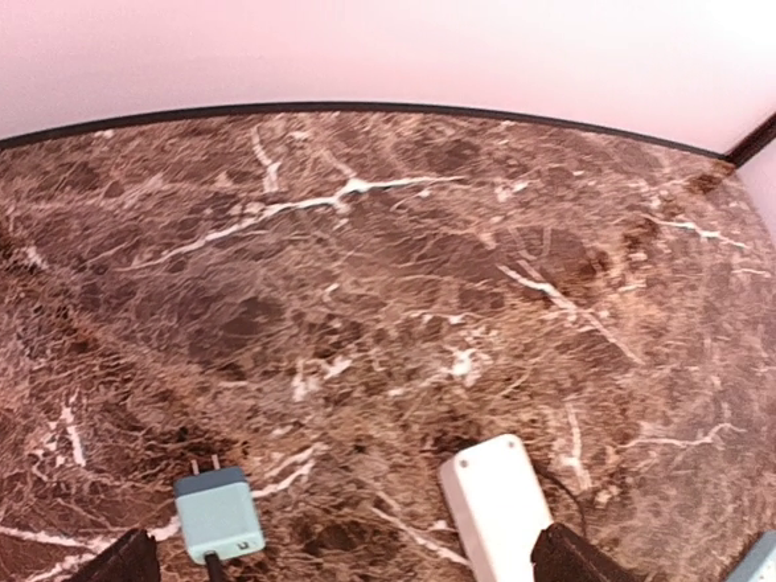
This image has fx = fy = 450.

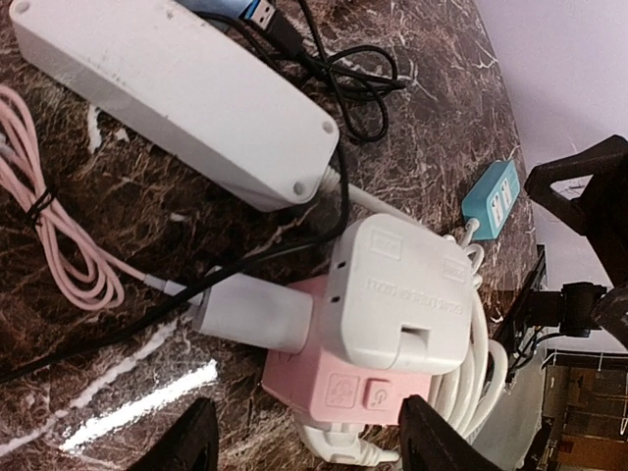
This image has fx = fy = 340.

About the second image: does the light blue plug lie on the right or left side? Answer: right
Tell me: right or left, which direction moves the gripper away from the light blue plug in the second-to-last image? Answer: right
